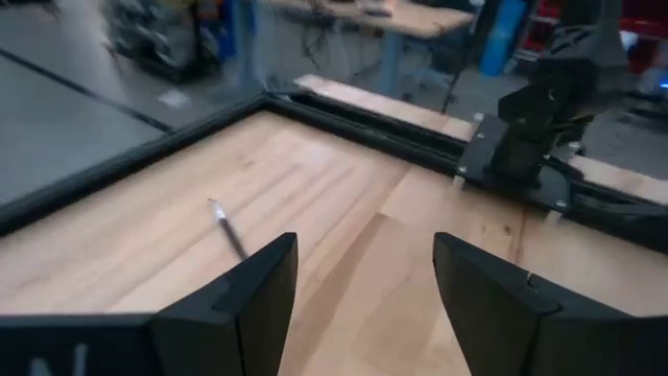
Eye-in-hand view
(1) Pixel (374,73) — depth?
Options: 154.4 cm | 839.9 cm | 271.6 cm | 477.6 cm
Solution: 271.6 cm
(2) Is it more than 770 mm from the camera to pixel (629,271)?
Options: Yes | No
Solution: No
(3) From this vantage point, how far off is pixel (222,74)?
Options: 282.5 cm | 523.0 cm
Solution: 282.5 cm
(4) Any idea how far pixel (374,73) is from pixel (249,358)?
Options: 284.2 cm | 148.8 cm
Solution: 284.2 cm
